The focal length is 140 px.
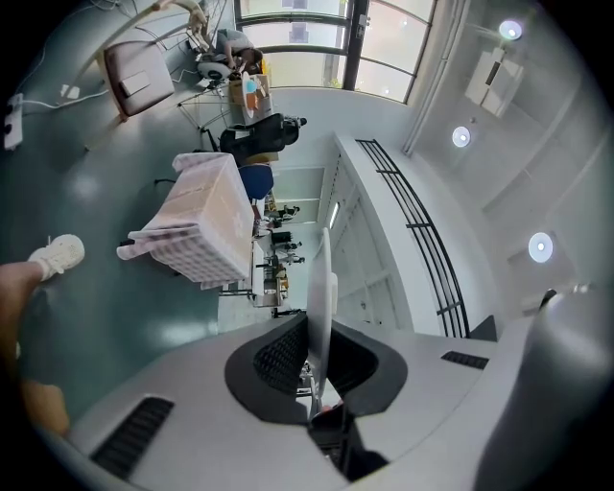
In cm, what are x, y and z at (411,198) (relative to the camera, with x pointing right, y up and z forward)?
(213.4, 93.5, 256.5)

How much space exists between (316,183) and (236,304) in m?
4.51

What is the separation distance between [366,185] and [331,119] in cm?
229.2

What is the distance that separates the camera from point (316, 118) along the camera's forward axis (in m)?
3.00

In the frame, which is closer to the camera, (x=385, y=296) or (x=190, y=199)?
(x=190, y=199)

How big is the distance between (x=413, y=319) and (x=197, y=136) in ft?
10.86

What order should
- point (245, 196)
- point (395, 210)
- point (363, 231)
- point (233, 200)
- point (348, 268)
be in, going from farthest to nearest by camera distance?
1. point (348, 268)
2. point (363, 231)
3. point (395, 210)
4. point (245, 196)
5. point (233, 200)

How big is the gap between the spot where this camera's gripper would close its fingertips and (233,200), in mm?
917

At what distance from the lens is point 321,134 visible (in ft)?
11.17

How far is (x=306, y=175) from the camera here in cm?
466.5

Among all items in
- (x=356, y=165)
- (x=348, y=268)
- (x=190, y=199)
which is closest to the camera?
(x=190, y=199)

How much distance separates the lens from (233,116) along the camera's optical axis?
208.4 cm

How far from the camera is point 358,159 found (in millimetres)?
2781

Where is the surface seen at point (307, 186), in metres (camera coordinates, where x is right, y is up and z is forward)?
(-0.023, 2.077, 5.105)

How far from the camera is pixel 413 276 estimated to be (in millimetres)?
1673

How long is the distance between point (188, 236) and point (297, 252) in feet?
19.54

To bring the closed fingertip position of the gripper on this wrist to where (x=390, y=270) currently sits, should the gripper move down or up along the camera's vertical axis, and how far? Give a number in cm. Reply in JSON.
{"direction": "down", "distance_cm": 34.3}

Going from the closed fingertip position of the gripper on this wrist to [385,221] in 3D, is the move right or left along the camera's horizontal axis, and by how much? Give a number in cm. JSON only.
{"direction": "right", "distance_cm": 117.4}

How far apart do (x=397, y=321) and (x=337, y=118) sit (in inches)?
185.18

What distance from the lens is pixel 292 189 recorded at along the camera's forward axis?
16.913ft

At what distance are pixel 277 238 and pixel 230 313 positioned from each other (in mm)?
4614

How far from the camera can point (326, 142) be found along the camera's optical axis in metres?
3.62

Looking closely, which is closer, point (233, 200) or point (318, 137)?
point (233, 200)

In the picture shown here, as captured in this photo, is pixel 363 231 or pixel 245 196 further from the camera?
pixel 363 231

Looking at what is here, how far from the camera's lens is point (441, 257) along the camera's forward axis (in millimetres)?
2000

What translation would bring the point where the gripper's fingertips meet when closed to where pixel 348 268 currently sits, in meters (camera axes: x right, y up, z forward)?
(1.180, -0.710, 4.004)

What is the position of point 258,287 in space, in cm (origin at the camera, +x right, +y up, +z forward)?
(-64.0, -57.3, 177.2)
